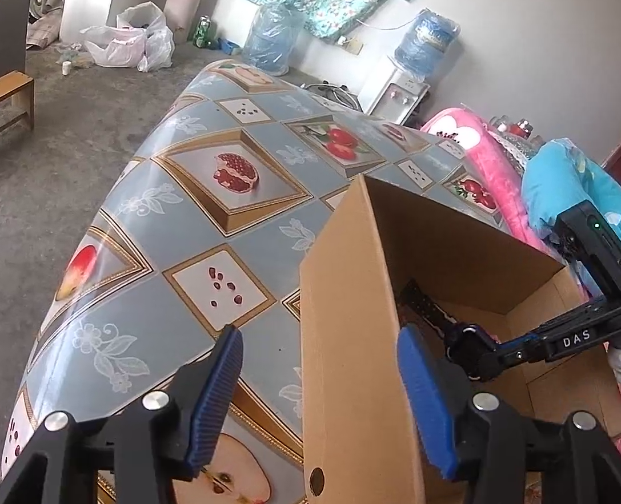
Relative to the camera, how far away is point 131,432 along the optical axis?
6.2cm

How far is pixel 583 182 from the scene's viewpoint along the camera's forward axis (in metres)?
0.589

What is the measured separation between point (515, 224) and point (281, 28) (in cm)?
163.3

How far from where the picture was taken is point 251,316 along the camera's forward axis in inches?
10.46

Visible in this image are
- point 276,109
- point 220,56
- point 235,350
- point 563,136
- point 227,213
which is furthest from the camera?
point 563,136

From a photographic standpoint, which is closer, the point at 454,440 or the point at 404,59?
the point at 454,440

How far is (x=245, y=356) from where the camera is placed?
0.243 m

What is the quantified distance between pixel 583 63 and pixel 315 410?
2.770 meters

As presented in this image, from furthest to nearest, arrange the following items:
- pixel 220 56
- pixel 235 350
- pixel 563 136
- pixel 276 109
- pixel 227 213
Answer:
1. pixel 563 136
2. pixel 220 56
3. pixel 276 109
4. pixel 227 213
5. pixel 235 350

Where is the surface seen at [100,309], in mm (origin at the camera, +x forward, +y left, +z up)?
(211, 146, -40)

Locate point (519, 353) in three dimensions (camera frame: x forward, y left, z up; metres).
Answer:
(0.234, -0.165, -0.081)

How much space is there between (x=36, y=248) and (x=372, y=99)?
6.356 ft

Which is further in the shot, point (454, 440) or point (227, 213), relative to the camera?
point (227, 213)

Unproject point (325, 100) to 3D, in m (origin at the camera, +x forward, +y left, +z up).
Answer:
(0.606, -0.027, 0.279)

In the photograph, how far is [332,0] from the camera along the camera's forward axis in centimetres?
162.2

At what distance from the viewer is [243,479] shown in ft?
0.609

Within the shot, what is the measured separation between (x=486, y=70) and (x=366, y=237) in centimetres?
229.0

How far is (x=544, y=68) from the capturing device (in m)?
1.739

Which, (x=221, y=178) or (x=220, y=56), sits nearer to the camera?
(x=221, y=178)

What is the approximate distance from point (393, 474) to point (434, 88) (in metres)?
2.316

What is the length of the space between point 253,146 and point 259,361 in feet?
0.870

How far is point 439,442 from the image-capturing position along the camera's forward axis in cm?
7.1

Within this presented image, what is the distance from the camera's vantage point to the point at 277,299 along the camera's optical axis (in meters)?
0.287
